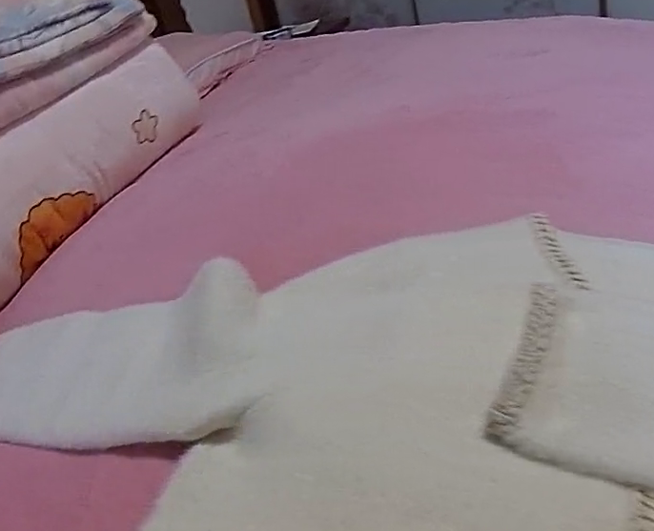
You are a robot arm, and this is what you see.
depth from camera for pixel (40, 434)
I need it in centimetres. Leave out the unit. 47.1
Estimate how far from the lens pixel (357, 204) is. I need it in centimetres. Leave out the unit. 65.8
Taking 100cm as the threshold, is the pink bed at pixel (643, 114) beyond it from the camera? No
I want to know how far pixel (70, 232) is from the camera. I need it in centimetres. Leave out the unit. 87.6
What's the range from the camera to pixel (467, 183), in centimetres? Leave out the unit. 63.6
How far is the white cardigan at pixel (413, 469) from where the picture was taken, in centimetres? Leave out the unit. 32.3
